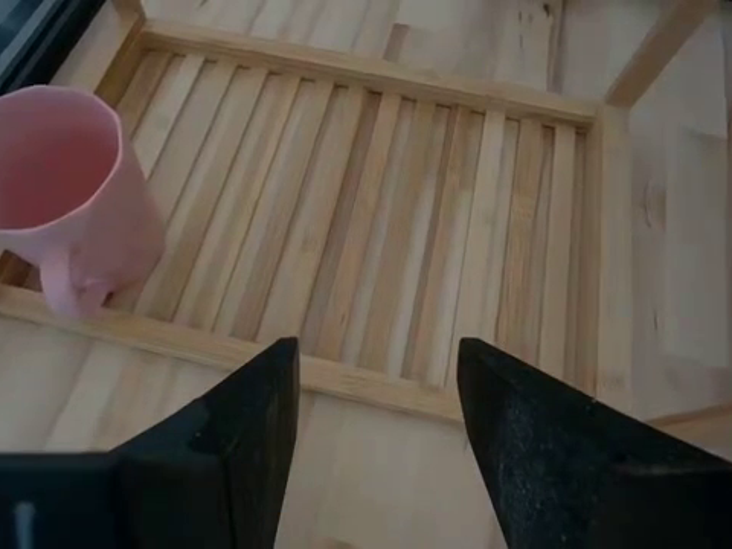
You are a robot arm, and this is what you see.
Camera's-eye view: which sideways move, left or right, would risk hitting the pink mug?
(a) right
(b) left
b

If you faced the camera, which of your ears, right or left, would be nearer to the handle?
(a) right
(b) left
a

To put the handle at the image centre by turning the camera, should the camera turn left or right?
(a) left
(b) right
a

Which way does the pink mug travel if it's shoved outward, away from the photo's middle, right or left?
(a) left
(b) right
a

